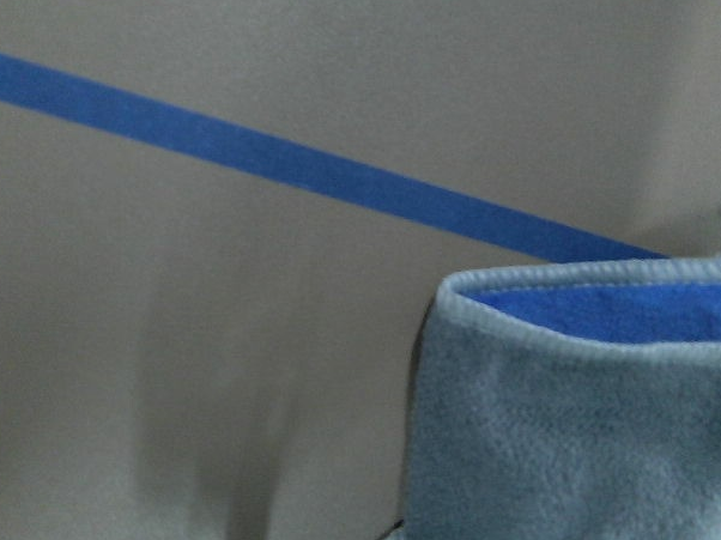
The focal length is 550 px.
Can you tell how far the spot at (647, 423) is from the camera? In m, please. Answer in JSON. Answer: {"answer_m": 0.131}
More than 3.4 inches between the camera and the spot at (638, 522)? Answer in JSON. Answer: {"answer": true}
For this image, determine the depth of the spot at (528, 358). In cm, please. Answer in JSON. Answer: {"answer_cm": 12.6}
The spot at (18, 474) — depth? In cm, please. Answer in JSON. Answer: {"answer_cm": 13.7}
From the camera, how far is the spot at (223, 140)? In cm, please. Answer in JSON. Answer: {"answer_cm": 13.2}
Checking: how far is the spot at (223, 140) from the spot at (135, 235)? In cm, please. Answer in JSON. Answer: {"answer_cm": 3.1}
